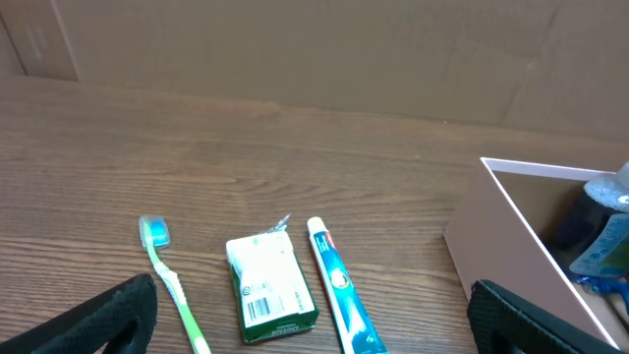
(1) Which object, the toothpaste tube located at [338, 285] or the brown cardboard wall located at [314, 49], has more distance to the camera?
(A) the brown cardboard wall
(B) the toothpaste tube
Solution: A
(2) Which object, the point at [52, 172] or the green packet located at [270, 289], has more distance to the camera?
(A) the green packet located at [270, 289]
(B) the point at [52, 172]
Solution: B
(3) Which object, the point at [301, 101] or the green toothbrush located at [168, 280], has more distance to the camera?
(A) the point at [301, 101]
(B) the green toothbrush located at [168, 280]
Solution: A
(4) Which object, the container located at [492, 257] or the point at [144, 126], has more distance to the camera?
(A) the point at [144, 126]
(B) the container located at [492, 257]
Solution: A
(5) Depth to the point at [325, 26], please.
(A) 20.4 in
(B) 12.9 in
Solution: A
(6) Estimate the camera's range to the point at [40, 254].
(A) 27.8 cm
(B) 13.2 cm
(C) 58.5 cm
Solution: A
